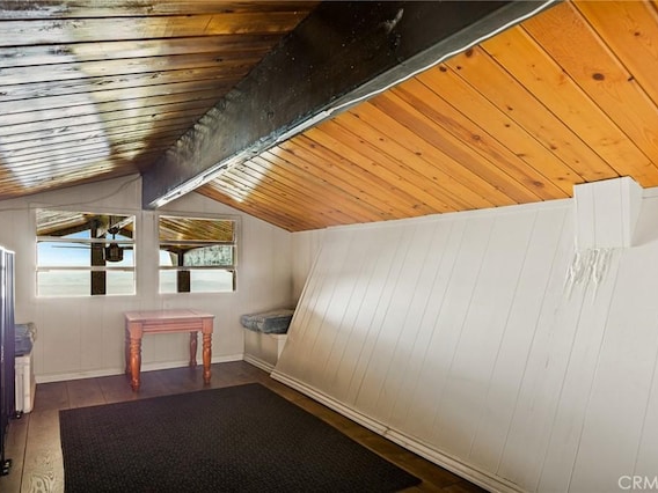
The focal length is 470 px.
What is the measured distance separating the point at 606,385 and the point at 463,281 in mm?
1198

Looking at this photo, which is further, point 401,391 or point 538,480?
point 401,391

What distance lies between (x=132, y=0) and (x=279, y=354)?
14.0 feet

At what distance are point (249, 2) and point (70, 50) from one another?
646mm

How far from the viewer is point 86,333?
5172 millimetres

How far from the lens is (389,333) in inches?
154

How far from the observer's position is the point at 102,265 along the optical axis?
5.32m

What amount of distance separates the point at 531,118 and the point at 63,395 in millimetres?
4615

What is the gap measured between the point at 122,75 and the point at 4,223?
12.1 ft

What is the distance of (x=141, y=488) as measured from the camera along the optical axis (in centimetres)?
270

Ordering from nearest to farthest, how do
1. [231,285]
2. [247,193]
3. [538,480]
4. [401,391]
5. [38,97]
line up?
[38,97]
[538,480]
[401,391]
[247,193]
[231,285]

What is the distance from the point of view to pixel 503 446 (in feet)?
8.90

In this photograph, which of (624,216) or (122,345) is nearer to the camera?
(624,216)

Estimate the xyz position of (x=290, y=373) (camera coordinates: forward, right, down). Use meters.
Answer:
(4.93, -0.40, 1.32)

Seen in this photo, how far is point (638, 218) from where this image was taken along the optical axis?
253 cm

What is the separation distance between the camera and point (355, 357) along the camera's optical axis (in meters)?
4.17

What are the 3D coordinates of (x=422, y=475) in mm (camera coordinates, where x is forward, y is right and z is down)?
(2819, 561, 1374)

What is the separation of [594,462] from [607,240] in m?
1.17

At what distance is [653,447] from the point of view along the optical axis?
7.04 feet

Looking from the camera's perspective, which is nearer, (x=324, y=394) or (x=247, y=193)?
(x=324, y=394)

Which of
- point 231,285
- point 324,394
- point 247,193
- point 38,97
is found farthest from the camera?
point 231,285

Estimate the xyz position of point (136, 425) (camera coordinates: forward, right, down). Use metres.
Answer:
(3.69, -1.49, 1.38)

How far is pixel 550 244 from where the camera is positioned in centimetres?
291
